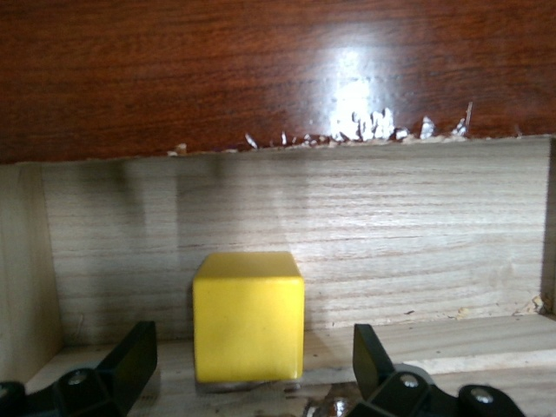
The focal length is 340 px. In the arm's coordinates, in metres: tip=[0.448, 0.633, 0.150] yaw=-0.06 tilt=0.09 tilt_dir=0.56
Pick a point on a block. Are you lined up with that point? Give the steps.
Block: at (249, 317)
Going straight down, the gripper lands at: (258, 332)
Offset right in the picture: about -0.004 m
Offset up in the picture: about 0.012 m
Picture right, in the arm's axes = (cos(yaw), sin(yaw)) = (cos(-0.06), sin(-0.06)) = (0.998, -0.060)
Picture up, in the arm's axes = (-sin(yaw), cos(yaw)) = (0.060, 0.998)
Move = offset right * picture right + offset up * picture up = -0.004 * (0.998, -0.060) + 0.012 * (0.060, 0.998) = (-0.003, 0.012) m
New position = tip + move = (0.448, 0.633) + (-0.003, 0.012) = (0.445, 0.645) m
Length of the move = sqrt((-0.003)^2 + 0.012^2) = 0.012 m
Lined up (within 0.02 m)? 0.012 < 0.02, so yes
